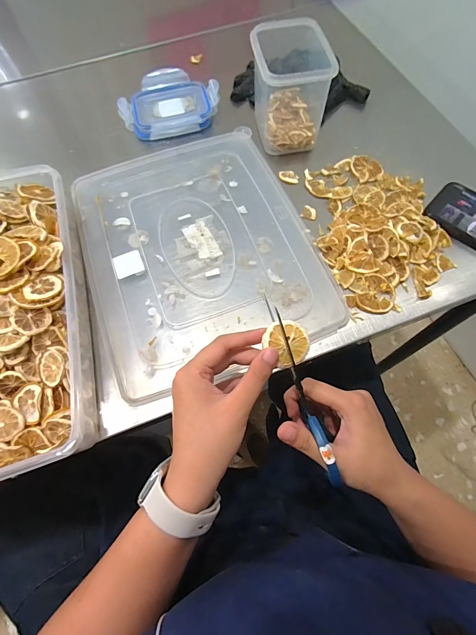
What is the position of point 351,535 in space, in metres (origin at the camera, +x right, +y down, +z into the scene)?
(0.140, 0.266, 0.396)

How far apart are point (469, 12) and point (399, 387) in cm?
111.5

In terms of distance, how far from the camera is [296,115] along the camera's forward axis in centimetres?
50.1

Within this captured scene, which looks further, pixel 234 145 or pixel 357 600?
pixel 234 145

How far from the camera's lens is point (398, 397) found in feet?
3.492

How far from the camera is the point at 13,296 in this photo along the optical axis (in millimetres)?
339

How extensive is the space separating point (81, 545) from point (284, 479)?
0.283 meters

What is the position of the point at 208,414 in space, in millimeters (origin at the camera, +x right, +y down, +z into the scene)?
(-23, 76, 253)

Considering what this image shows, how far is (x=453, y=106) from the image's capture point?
1.089 meters

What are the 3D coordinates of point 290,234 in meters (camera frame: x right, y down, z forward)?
(0.069, -0.111, 0.429)

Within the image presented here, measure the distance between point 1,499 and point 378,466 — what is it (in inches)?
19.82

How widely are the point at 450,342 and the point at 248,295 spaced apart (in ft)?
3.280

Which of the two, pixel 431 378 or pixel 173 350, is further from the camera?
pixel 431 378

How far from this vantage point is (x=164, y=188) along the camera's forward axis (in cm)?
47.2

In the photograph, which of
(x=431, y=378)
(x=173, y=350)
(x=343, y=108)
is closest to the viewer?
(x=173, y=350)

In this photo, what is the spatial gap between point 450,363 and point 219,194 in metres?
1.033

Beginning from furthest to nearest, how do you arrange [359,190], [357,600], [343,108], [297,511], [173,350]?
[343,108] > [359,190] > [297,511] > [173,350] > [357,600]

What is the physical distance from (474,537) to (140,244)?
473mm

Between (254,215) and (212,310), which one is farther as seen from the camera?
(254,215)

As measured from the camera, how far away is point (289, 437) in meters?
0.271

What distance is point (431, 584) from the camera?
0.777 ft

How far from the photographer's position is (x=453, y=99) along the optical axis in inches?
42.43

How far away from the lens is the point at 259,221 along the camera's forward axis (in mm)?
437
